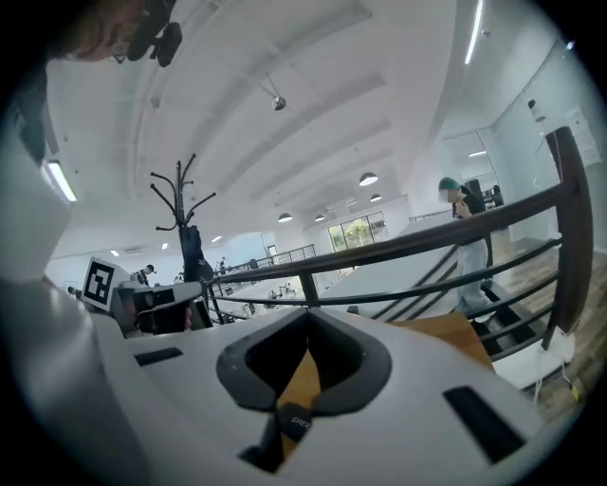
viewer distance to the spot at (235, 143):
274.9 centimeters.
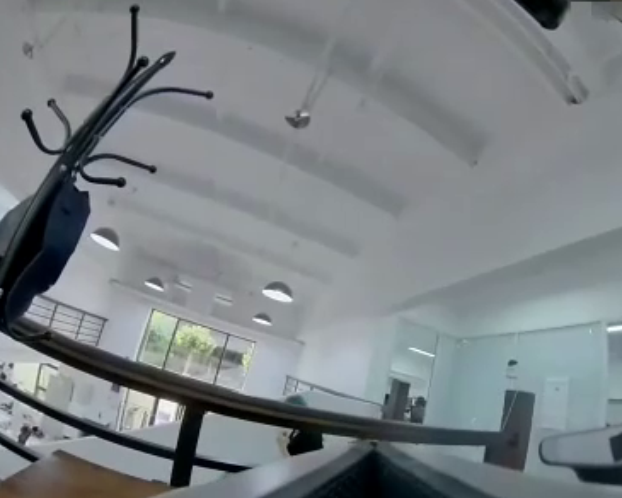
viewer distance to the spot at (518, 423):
93.5 centimeters.
